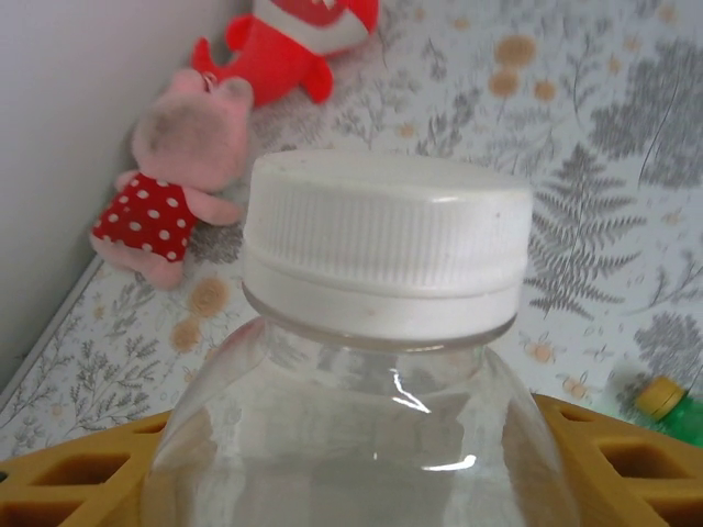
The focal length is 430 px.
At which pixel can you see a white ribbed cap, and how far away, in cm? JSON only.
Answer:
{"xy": [383, 242], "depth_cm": 6.0}

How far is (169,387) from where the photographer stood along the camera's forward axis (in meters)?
0.394

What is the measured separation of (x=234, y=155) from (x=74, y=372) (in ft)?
0.861

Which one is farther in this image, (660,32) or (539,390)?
(660,32)

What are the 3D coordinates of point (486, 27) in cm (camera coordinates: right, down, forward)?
(14.5, -24.5, 44.5)

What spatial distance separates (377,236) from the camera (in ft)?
0.196

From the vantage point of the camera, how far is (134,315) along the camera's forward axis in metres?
0.422

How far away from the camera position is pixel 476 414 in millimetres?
68

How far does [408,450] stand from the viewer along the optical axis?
60mm

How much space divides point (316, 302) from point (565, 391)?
1.089 ft

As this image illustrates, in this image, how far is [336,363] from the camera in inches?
2.59

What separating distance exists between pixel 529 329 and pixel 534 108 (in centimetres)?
21.2

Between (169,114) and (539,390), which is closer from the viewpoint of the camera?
(539,390)

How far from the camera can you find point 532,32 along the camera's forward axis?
0.433m

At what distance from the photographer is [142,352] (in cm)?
40.9

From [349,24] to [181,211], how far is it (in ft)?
0.782

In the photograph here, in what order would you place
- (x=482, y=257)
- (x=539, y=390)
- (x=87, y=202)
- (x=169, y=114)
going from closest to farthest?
(x=482, y=257) < (x=539, y=390) < (x=169, y=114) < (x=87, y=202)

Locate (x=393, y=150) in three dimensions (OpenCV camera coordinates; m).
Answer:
(0.046, -0.110, 0.423)
